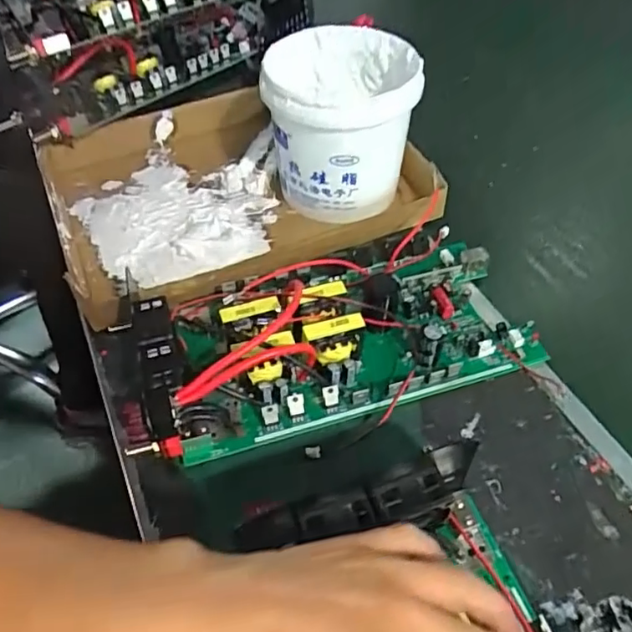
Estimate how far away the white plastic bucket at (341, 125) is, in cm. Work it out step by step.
Edges: (341, 24), (341, 224)
Physical span ~ 17.1 cm
Apparent span = 224 - 24 = 200 px
Focal length ~ 580 px
Distance = focal length * physical span / apparent span = 580 * 17.1 / 200 = 49.6 cm
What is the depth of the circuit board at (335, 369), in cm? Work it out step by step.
Edges: (125, 414), (537, 332)
Physical span ~ 29.3 cm
Apparent span = sqrt((537 - 125)**2 + (414 - 332)**2) = 420 px
Distance = focal length * physical span / apparent span = 580 * 29.3 / 420 = 40.5 cm
